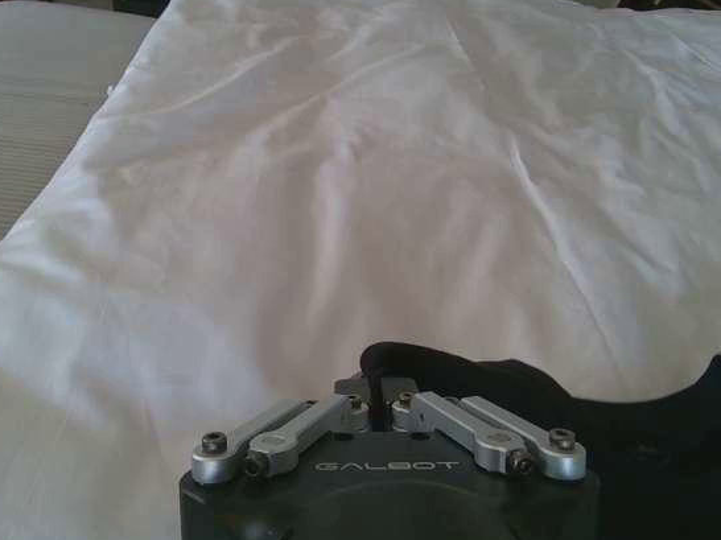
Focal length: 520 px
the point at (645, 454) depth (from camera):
0.311 metres.
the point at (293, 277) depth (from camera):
0.371 metres.
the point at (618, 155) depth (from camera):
0.618 metres.
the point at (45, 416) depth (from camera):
0.256 metres.
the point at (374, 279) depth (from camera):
0.390 metres.
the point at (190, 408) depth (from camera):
0.281 metres.
